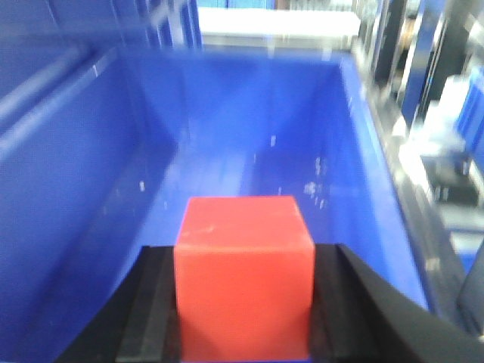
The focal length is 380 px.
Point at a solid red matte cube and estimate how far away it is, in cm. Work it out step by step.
Position in the image: (244, 252)
Edge pixels: (175, 279), (313, 279)
Size in the image = 313 − 175 = 138 px
Real size ≈ 3.4 cm
Depth = focal length × real size / size in the image = 380 × 3.4 / 138 = 9.4 cm
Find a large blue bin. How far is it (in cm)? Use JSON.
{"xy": [150, 130], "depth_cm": 63.3}
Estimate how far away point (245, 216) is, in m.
0.11
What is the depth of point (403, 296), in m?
0.08
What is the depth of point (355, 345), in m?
0.08
